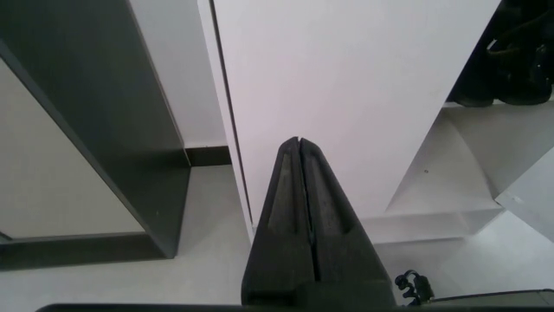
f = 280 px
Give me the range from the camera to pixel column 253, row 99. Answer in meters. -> 0.318 m
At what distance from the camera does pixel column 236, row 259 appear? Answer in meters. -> 0.628 m
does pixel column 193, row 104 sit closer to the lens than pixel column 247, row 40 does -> no
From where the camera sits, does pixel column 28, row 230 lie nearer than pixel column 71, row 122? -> no
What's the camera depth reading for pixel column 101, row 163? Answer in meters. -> 0.388 m
